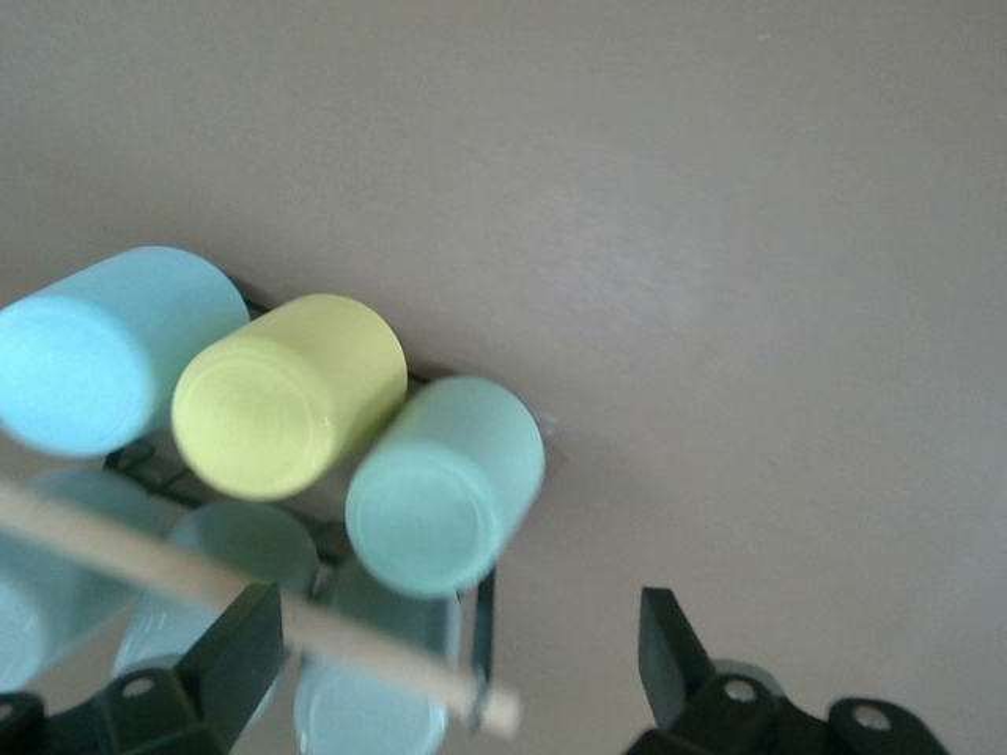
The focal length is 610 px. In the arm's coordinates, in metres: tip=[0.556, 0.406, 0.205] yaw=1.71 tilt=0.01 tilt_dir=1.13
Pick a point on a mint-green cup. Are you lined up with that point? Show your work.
Mint-green cup: at (450, 480)
Spot straight below the gripper: (474, 528)
Gap right in the image ≈ -0.009 m
Gap up in the image ≈ 0.017 m
Image right, in the arm's axes = (cos(yaw), sin(yaw)) = (cos(1.71), sin(1.71)) = (-0.139, 0.990)
Image up, in the arm's axes = (-sin(yaw), cos(yaw)) = (-0.990, -0.139)
Move = gap right × image right + gap up × image up = -0.009 × (-0.139, 0.990) + 0.017 × (-0.990, -0.139) = (-0.016, -0.011) m
Goal = tip + move = (0.556, 0.406) + (-0.016, -0.011) = (0.540, 0.395) m
Distance to move = √((-0.016)² + (-0.011)²) = 0.019 m
Lined up (within 0.02 m)? 0.019 < 0.02, so yes
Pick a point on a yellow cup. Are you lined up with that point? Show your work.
Yellow cup: at (282, 394)
Spot straight below the gripper: (474, 528)
Gap right in the image ≈ -0.064 m
Gap up in the image ≈ 0.050 m
Image right, in the arm's axes = (cos(yaw), sin(yaw)) = (cos(1.71), sin(1.71)) = (-0.139, 0.990)
Image up, in the arm's axes = (-sin(yaw), cos(yaw)) = (-0.990, -0.139)
Move = gap right × image right + gap up × image up = -0.064 × (-0.139, 0.990) + 0.050 × (-0.990, -0.139) = (-0.041, -0.070) m
Goal = tip + move = (0.556, 0.406) + (-0.041, -0.070) = (0.515, 0.336) m
Distance to move = √((-0.041)² + (-0.070)²) = 0.081 m
Lined up (within 0.02 m)? 0.081 ≥ 0.02, so no
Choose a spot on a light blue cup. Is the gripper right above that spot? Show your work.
Light blue cup: at (96, 346)
Spot straight below the gripper: (474, 528)
Gap right in the image ≈ -0.124 m
Gap up in the image ≈ 0.068 m
Image right, in the arm's axes = (cos(yaw), sin(yaw)) = (cos(1.71), sin(1.71)) = (-0.139, 0.990)
Image up, in the arm's axes = (-sin(yaw), cos(yaw)) = (-0.990, -0.139)
Move = gap right × image right + gap up × image up = -0.124 × (-0.139, 0.990) + 0.068 × (-0.990, -0.139) = (-0.050, -0.132) m
Goal = tip + move = (0.556, 0.406) + (-0.050, -0.132) = (0.506, 0.274) m
Distance to move = √((-0.050)² + (-0.132)²) = 0.141 m
Lined up (within 0.02 m)? 0.141 ≥ 0.02, so no
